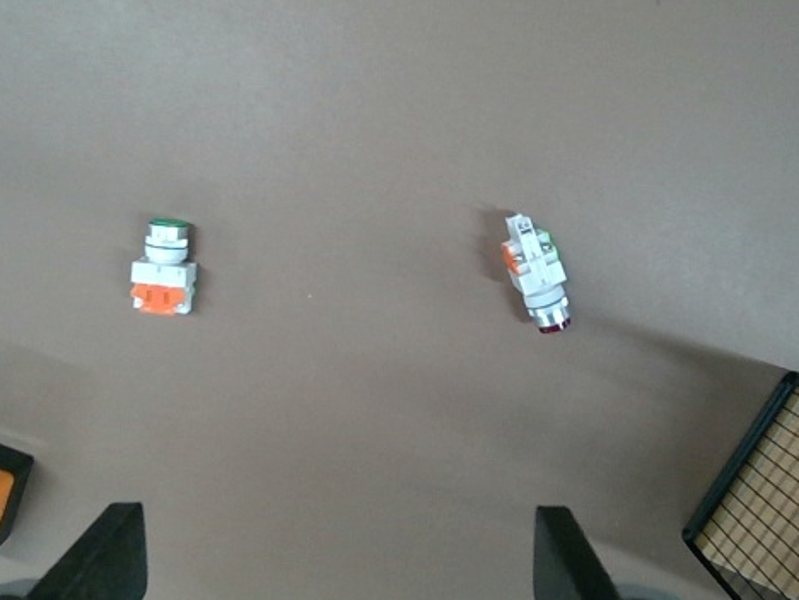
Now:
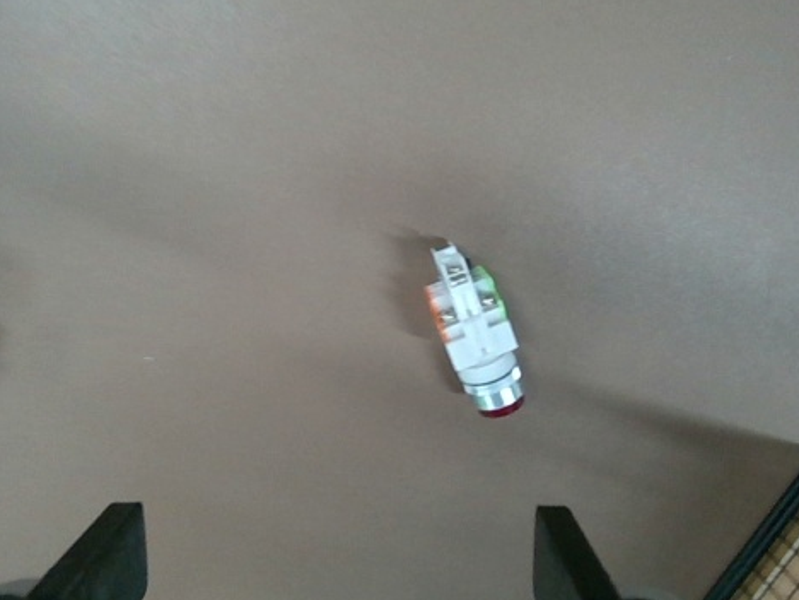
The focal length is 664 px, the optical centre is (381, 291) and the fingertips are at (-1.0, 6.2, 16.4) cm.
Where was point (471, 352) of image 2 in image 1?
[535, 282]
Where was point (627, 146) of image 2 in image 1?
[638, 147]
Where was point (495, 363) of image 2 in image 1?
[550, 292]
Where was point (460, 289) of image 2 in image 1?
[527, 238]
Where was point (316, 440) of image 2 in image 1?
[422, 354]
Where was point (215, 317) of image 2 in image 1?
[355, 265]
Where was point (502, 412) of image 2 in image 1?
[555, 329]
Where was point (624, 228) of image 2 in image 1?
[637, 204]
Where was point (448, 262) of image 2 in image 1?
[518, 222]
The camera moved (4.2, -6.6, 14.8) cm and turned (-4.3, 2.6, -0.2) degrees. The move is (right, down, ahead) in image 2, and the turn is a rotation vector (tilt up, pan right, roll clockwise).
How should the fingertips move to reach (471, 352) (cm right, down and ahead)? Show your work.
Same point in image 1: (535, 282)
Lens distortion: small
Corrected for the turn = (535, 282) rotated by (4.3, -2.6, 0.2) degrees = (504, 233)
Shift in y = 233 − 352 = -119 px
Pixels from centre = 233 − 291 = -58 px
Depth = (focal length × move down − pixels from centre × move ahead) / shift = (664 × (-6.6) − (-58) × 14.8) / (-119) = (-4382.4 − (-858.4)) / (-119) = -3524 / (-119) = 29.6 cm
Right of the camera = (x − centre x) × depth / focal length = (471 − 381) × 29.6 / 664 = 4.0 cm
Down from the camera = (y − centre y) × depth / focal length = (352 − 291) × 29.6 / 664 = 2.7 cm
From the fingertips = (right, down, depth) − fingertips = (4.0, 2.7, 29.6) − (-1.0, 6.2, 16.4) = (5.0, -3.5, 13.2) cm
Between the fingers? no
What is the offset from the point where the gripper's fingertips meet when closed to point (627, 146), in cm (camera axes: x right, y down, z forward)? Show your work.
Same point in image 1: (638, 147)
Lens distortion: small
Corrected for the turn = (638, 147) rotated by (4.3, -2.6, 0.2) degrees = (609, 98)
Shift in y = 98 − 146 = -48 px
Pixels from centre = 98 − 291 = -193 px
Depth = (focal length × move down − pixels from centre × move ahead) / shift = (664 × (-6.6) − (-193) × 14.8) / (-48) = (-4382.4 − (-2856.4)) / (-48) = -1526 / (-48) = 31.8 cm
Right of the camera = (x − centre x) × depth / focal length = (627 − 381) × 31.8 / 664 = 11.8 cm
Down from the camera = (y − centre y) × depth / focal length = (146 − 291) × 31.8 / 664 = -6.9 cm
From the fingertips = (right, down, depth) − fingertips = (11.8, -6.9, 31.8) − (-1.0, 6.2, 16.4) = (12.8, -13.1, 15.4) cm
Between the fingers? no
